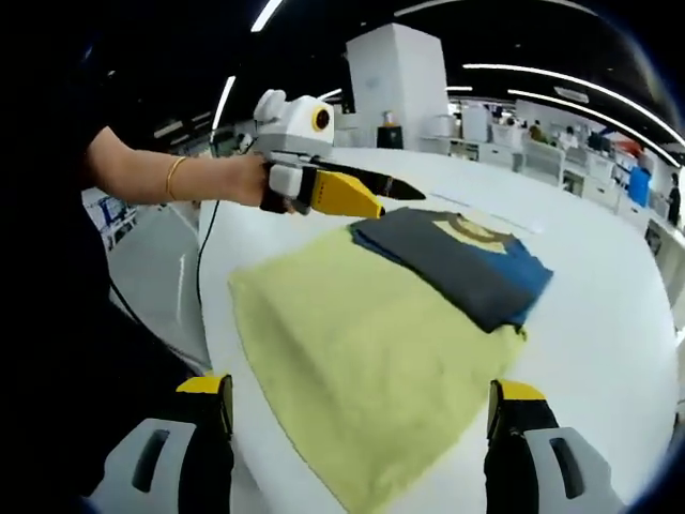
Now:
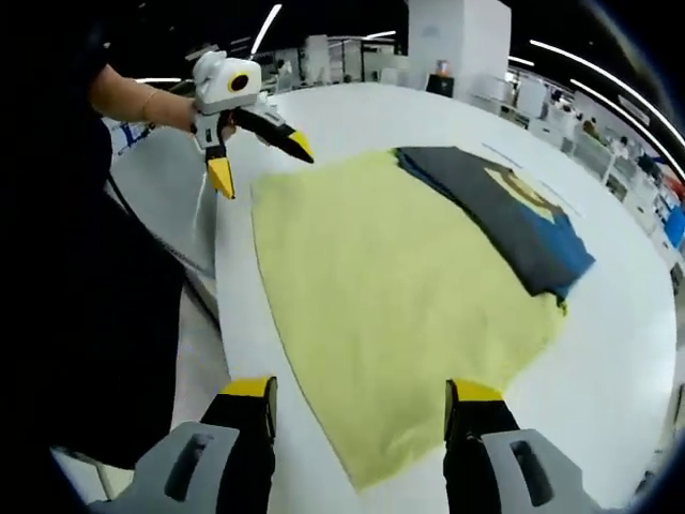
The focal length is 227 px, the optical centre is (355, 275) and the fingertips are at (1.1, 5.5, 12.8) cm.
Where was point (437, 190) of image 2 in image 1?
[388, 258]
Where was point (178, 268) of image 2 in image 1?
[181, 363]
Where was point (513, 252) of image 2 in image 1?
[464, 298]
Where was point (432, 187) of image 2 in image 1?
[384, 257]
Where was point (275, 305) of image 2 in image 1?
[266, 389]
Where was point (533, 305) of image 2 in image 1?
[489, 341]
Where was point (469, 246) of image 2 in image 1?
[421, 304]
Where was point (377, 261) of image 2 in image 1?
[342, 337]
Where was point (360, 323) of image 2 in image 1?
[335, 392]
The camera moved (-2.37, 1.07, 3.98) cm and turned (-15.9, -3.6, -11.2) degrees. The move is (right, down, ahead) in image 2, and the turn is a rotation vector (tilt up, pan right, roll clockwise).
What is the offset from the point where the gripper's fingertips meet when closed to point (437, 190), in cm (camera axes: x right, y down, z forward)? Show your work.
Same point in image 1: (388, 258)
Lens distortion: too large to triangulate
Estimated depth ~ 26.5 cm
Right of the camera ~ 10.5 cm
Down from the camera ~ -11.0 cm
Offset = (right, down, depth) - fingertips = (10.5, -11.0, 26.5) - (1.1, 5.5, 12.8) = (9.4, -16.5, 13.7) cm
Would closing now pinch that exact spot? no
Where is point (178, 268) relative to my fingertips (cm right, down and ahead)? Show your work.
Same point in image 1: (181, 363)
Lens distortion: too large to triangulate
Estimated depth ~ 16.5 cm
Right of the camera ~ -16.7 cm
Down from the camera ~ -0.7 cm
Offset = (right, down, depth) - fingertips = (-16.7, -0.7, 16.5) - (1.1, 5.5, 12.8) = (-17.8, -6.2, 3.7) cm
Would closing now pinch that exact spot? no
